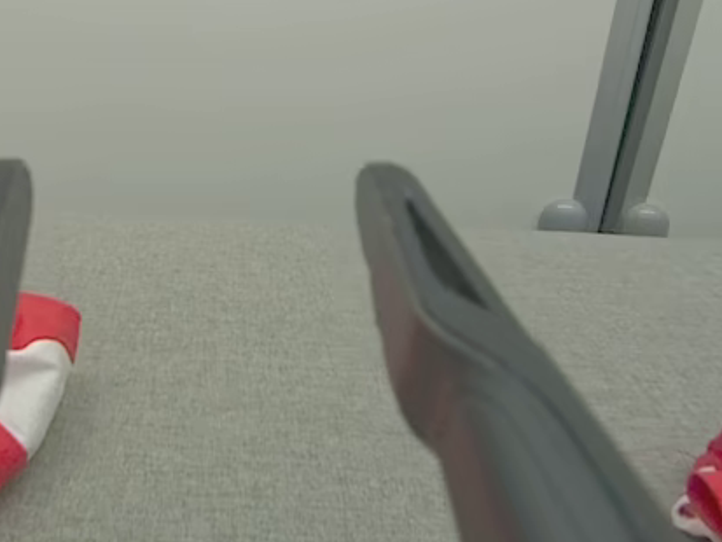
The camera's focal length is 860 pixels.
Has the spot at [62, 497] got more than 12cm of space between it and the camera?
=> Yes
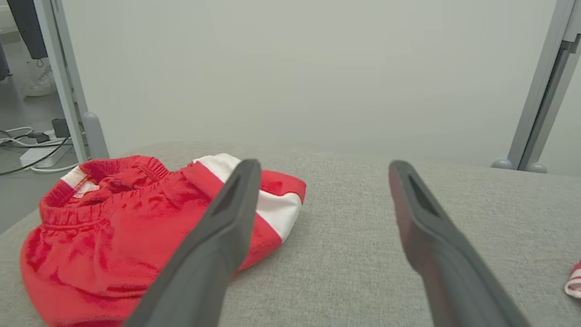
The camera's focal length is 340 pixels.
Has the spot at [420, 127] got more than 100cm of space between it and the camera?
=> No
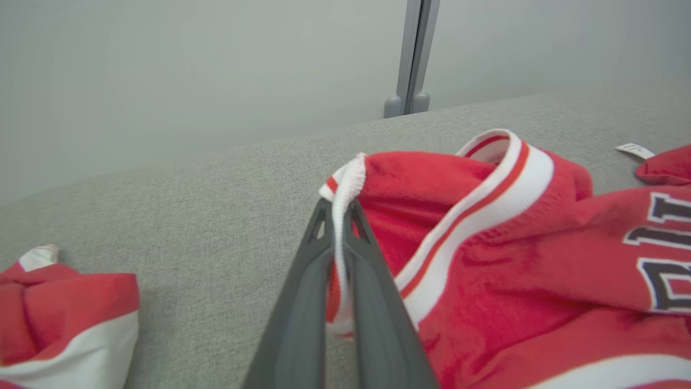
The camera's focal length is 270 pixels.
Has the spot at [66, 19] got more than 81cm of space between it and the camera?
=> No
